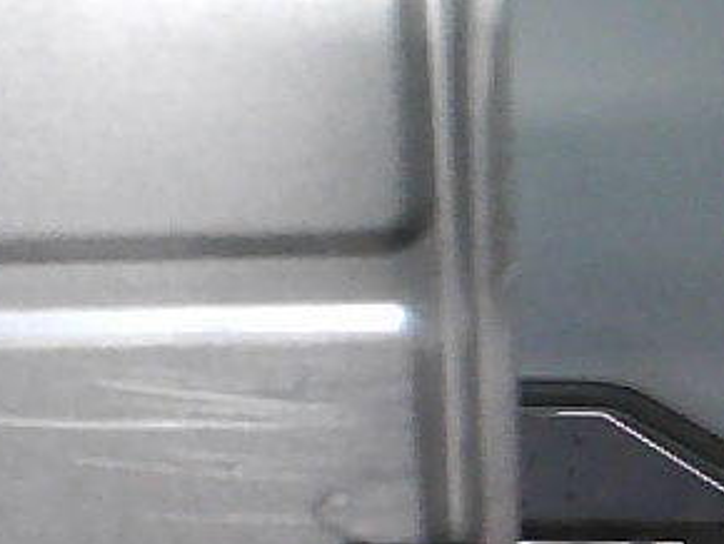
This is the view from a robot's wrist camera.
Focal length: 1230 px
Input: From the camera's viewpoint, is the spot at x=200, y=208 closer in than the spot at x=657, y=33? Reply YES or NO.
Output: YES
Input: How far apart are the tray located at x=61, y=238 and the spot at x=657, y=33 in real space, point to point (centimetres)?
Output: around 87.3 cm
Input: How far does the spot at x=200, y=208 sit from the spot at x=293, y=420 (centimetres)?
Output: around 2.4 cm
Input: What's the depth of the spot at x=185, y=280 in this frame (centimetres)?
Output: around 12.4 cm
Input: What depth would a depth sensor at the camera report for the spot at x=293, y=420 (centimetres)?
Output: around 13.0 cm
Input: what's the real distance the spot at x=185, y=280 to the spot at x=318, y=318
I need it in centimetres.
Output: around 1.4 cm
